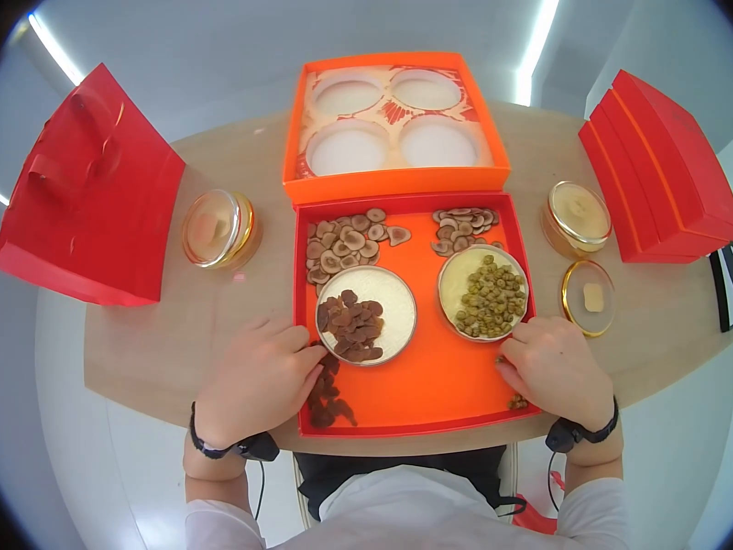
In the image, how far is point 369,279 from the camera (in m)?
0.34

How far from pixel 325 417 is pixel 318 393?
3.4cm

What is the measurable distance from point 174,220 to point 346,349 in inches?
16.00

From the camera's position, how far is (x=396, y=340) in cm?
31.2

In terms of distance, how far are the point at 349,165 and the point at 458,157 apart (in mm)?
154

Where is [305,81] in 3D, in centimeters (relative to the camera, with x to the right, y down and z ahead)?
(-11.0, -33.6, 40.1)

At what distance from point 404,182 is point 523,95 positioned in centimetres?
101.3

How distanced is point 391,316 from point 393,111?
30.1cm

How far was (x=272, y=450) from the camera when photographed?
9.50 inches

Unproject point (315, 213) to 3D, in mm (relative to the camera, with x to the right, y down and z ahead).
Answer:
(-76, -91, 405)

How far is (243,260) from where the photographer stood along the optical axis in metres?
0.39

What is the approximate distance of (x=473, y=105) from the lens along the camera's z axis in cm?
37.7

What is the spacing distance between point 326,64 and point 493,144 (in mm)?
307

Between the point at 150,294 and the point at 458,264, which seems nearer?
the point at 458,264

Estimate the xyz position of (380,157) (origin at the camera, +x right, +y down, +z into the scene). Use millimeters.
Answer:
(18, -160, 364)

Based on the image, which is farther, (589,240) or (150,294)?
(150,294)

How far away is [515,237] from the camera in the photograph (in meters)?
0.33

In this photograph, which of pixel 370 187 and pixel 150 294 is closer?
pixel 370 187

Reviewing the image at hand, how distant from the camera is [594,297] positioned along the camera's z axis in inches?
12.45

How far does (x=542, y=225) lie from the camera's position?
37.0 centimetres

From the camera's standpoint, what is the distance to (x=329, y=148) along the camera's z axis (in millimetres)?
370
